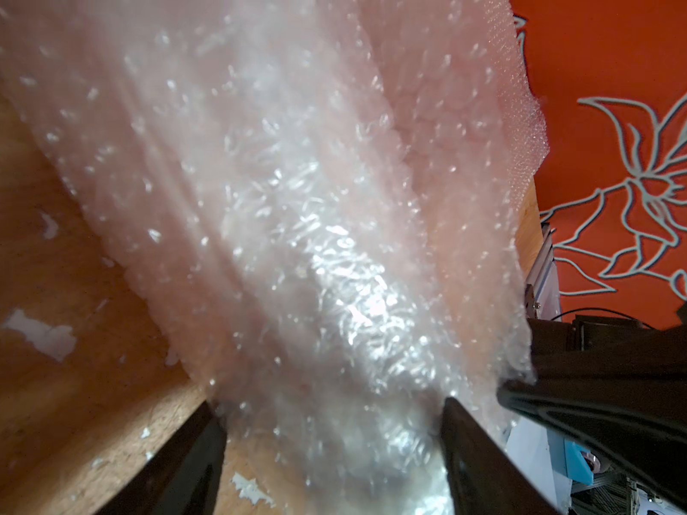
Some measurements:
Aligning the claw with the bubble wrap at pixel 284,151 in the gripper's own frame takes 1.1 cm left and 7.8 cm up.
